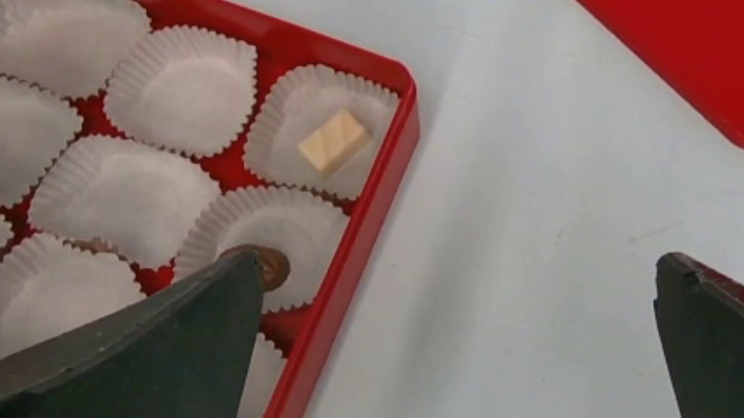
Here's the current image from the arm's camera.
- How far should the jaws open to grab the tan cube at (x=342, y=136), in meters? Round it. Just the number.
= 0.02
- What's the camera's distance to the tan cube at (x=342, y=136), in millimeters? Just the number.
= 358
